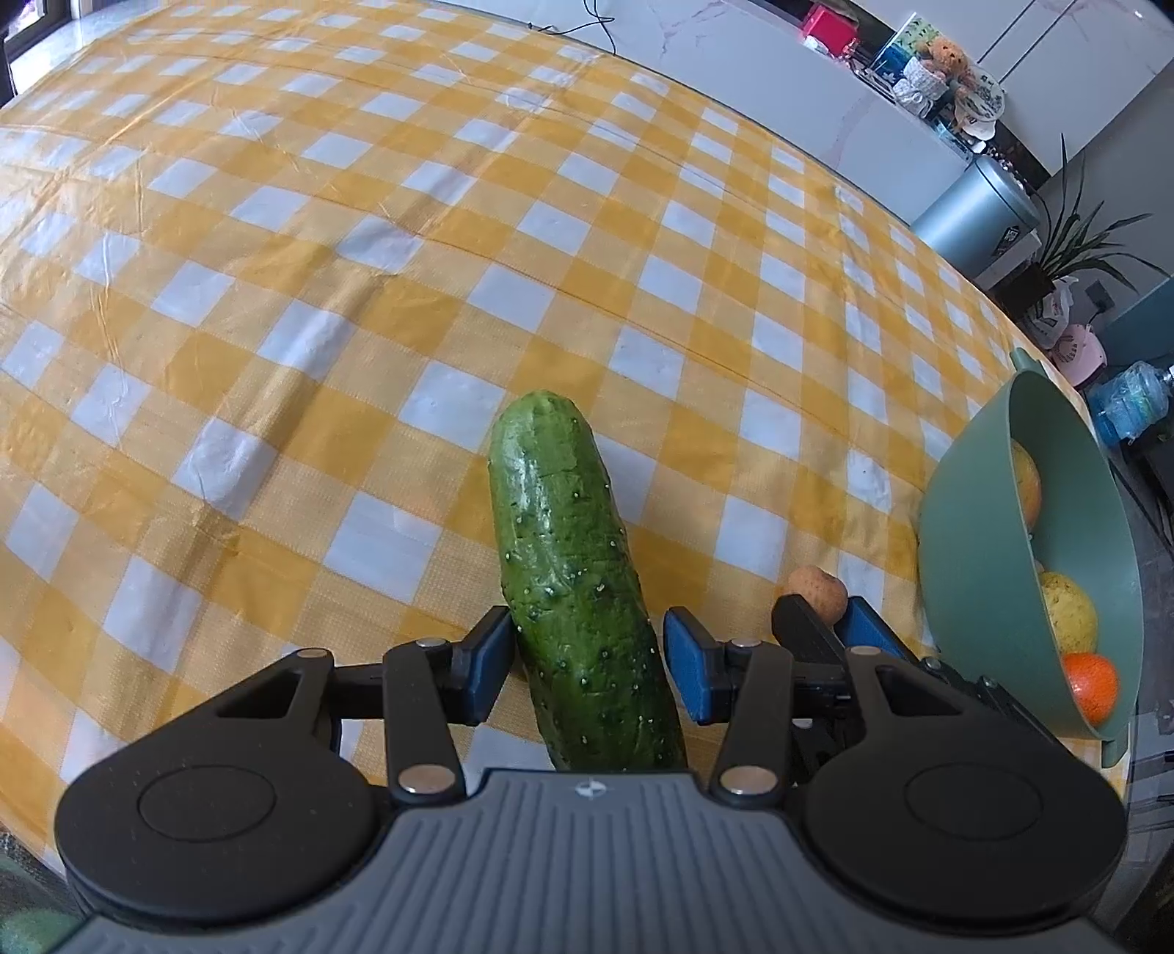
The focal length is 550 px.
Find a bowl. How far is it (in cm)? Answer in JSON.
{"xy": [980, 584], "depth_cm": 18.0}
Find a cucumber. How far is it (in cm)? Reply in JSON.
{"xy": [601, 693], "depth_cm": 12.7}
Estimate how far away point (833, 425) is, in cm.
25.3
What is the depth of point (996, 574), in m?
0.171
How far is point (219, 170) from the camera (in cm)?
19.3
